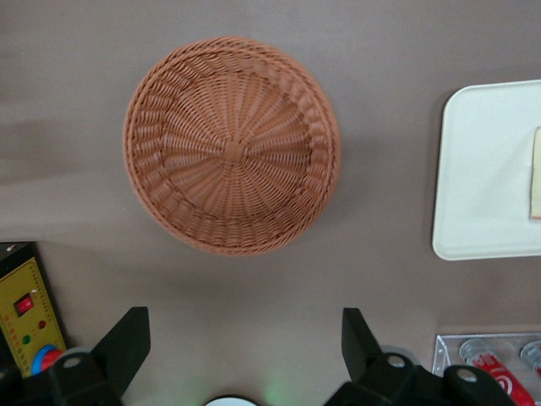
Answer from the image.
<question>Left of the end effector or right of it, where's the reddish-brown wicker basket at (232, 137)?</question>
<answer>left</answer>
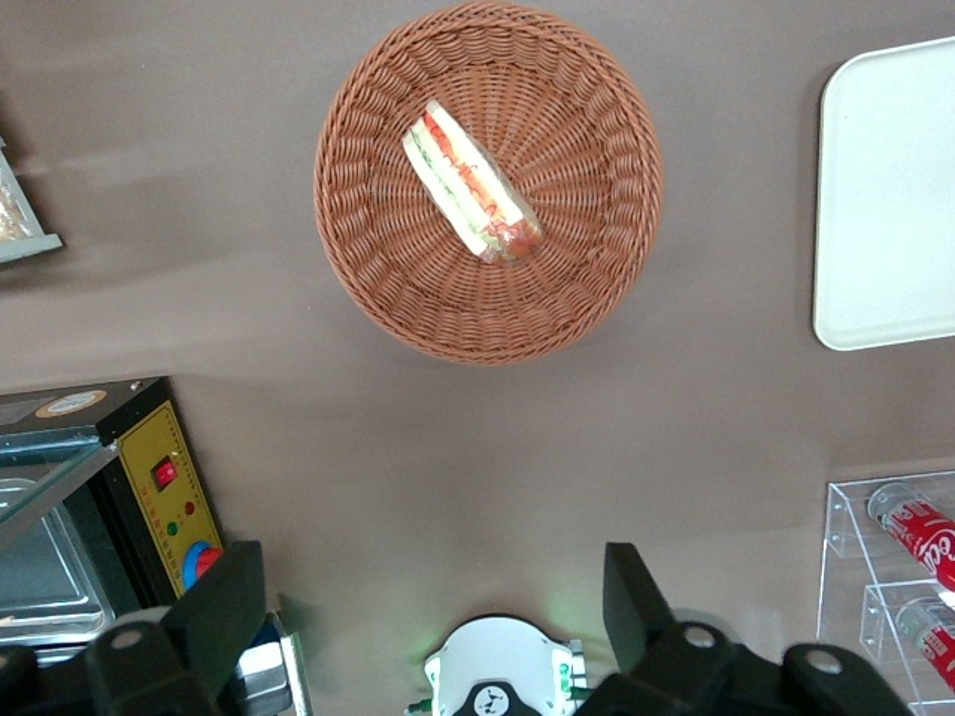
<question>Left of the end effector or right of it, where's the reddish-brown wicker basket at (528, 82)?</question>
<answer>right</answer>
